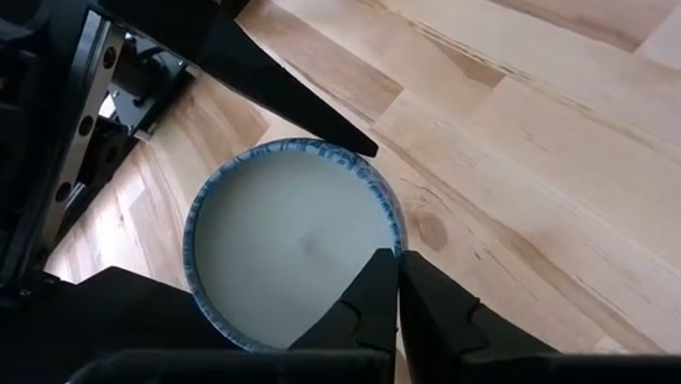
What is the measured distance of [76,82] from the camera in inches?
4.60

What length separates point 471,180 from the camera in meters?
0.253

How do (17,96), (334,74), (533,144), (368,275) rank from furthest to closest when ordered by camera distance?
(334,74) > (533,144) > (17,96) > (368,275)

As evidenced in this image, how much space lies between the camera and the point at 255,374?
3.5cm

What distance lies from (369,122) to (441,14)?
10.5 cm

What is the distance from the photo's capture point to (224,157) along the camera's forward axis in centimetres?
42.5

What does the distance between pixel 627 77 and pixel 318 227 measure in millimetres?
214

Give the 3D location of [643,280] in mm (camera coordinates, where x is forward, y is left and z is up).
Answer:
(180, -145, -42)

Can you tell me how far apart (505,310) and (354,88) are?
0.220 m

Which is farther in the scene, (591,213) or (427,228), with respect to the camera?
(427,228)

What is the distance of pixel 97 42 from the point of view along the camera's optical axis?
115 mm

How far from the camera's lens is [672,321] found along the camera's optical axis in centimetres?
16.8

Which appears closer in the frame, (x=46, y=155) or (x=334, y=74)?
(x=46, y=155)

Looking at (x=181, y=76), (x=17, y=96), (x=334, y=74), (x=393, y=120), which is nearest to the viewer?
(x=17, y=96)

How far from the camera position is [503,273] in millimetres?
220

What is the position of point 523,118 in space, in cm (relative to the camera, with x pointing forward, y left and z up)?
(24.8, -11.5, 4.7)

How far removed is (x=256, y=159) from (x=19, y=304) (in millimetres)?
79

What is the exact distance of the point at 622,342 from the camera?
176 millimetres

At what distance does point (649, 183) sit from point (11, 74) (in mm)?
258

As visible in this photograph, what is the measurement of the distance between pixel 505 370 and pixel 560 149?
0.218 metres

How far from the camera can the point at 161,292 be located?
0.445 ft

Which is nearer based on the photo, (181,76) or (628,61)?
(628,61)

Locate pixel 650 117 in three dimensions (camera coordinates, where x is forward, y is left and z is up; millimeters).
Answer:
(206, -167, 40)
